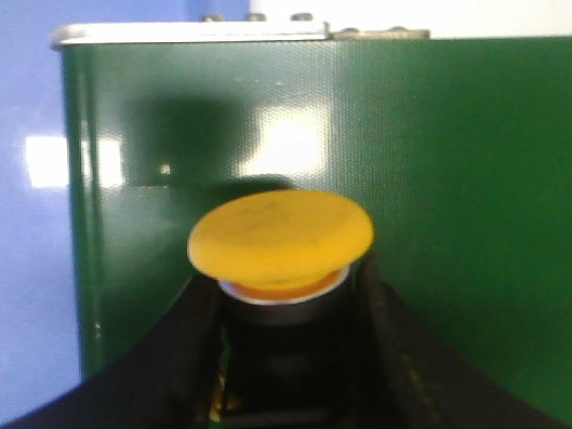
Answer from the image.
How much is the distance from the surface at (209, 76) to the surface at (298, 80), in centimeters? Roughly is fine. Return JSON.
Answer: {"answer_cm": 3}
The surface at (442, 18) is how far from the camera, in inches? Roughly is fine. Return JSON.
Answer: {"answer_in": 9}
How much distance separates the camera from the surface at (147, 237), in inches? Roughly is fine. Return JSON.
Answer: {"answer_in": 6}
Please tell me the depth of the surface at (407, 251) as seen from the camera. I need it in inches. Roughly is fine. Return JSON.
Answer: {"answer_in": 7}
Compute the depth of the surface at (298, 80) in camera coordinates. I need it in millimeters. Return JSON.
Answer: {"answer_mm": 160}
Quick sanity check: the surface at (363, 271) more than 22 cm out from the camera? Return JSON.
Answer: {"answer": false}
